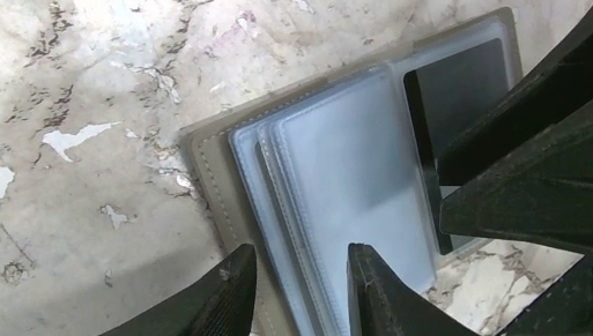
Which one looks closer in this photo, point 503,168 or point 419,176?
point 503,168

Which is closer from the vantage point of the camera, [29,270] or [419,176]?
[29,270]

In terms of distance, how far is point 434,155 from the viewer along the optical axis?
0.208 m

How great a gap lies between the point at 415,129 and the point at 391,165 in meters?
0.020

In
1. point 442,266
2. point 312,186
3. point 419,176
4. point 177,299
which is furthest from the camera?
point 442,266

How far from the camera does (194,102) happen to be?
0.536ft

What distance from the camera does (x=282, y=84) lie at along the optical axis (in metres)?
0.180

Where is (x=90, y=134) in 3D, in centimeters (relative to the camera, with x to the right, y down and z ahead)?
(-5.9, -0.9, 14.8)

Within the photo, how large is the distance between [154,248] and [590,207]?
138 millimetres

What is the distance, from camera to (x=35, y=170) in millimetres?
141

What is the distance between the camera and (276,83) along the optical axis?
0.179 metres

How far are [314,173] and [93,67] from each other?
0.076 meters

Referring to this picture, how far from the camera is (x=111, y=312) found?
0.156m

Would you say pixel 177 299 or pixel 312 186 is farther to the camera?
pixel 312 186

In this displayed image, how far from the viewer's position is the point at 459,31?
219mm

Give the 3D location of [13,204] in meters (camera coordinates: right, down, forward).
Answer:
(-0.077, 0.010, 0.139)

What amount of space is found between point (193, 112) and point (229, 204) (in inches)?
1.27

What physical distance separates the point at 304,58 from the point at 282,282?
8.1 centimetres

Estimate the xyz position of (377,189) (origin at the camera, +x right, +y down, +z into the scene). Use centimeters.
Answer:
(3.1, 0.9, 19.1)

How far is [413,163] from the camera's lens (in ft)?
0.664

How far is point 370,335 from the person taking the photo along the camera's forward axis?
8.9 cm

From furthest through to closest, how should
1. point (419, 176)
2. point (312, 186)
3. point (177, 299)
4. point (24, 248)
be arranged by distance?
point (419, 176) → point (312, 186) → point (24, 248) → point (177, 299)
